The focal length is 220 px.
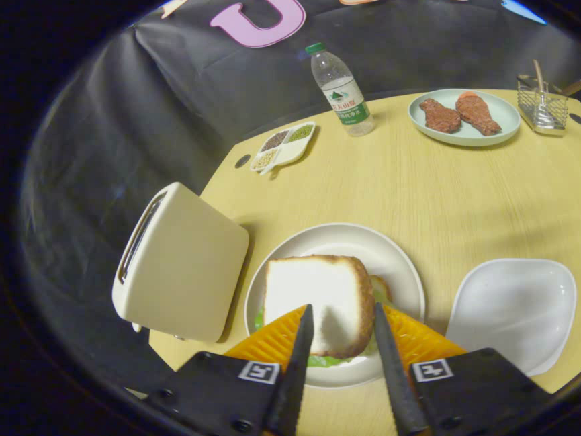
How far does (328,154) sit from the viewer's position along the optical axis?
0.407 metres

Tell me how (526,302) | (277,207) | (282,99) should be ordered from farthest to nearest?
1. (282,99)
2. (277,207)
3. (526,302)

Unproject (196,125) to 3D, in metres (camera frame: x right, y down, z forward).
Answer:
(-0.401, -0.410, 0.748)

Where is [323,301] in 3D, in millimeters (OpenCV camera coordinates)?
(21, 70, 150)

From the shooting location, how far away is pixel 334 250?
0.265m

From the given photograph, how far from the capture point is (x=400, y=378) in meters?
0.055

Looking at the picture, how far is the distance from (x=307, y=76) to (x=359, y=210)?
1.715 ft

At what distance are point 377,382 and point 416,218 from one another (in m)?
0.222

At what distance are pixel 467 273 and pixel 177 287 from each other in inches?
13.37

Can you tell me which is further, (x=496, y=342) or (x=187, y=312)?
(x=187, y=312)

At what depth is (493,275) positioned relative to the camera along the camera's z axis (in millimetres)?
140

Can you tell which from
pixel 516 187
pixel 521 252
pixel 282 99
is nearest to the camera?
pixel 521 252

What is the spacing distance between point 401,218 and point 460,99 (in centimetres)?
31.8

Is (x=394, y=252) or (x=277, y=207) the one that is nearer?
(x=394, y=252)

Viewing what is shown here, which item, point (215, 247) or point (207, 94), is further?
point (207, 94)

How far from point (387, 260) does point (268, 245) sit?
0.642ft

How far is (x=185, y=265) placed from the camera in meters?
0.259

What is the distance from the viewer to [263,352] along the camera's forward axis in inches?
3.47

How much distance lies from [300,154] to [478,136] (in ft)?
1.119

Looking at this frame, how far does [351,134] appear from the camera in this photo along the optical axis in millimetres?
394

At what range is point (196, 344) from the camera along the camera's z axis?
30.2 cm

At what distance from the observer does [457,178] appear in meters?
0.229

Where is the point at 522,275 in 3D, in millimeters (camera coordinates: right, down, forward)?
(222, 67, 117)
